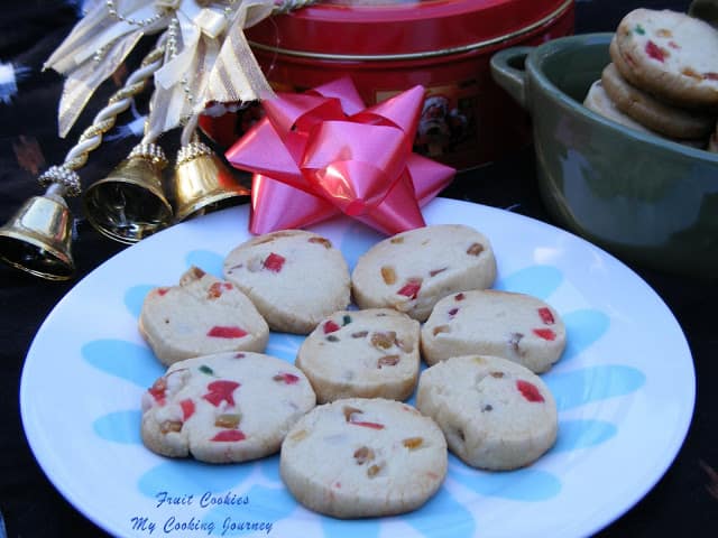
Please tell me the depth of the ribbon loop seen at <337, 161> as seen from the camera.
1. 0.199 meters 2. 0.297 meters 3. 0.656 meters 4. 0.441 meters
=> 4. 0.441 meters
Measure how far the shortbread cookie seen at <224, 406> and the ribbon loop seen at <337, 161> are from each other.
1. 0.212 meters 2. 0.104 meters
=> 2. 0.104 meters
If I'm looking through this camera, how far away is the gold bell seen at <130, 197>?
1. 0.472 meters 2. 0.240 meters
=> 1. 0.472 meters
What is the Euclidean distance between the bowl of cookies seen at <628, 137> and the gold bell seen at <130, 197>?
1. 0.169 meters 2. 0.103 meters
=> 1. 0.169 meters
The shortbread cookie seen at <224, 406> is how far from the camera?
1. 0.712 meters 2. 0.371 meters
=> 2. 0.371 meters
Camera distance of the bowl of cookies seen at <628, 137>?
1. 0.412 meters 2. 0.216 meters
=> 1. 0.412 meters
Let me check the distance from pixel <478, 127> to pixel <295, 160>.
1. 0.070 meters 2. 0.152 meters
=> 1. 0.070 meters
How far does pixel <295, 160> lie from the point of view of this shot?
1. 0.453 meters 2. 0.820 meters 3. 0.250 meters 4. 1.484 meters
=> 1. 0.453 meters
